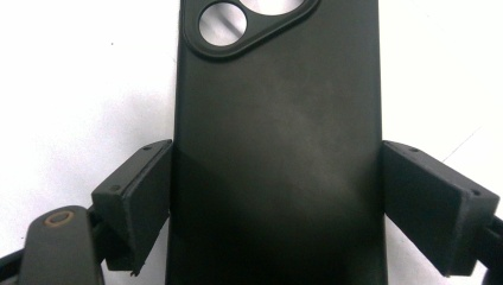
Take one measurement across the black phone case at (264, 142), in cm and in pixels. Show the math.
Physical size ≈ 6.6 cm
Endpoints: (174, 142), (380, 142)
Size in the image = 380 − 174 = 206 px
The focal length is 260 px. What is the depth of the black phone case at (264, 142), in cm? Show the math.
Depth = focal length × physical size ÷ size in the image = 260 × 6.6 ÷ 206 = 8.3 cm
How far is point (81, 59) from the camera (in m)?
0.11
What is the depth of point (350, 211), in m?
0.08
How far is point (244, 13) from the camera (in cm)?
8.8
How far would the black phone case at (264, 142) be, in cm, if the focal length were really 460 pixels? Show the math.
Depth = focal length × physical size ÷ size in the image = 460 × 6.6 ÷ 206 = 14.7 cm
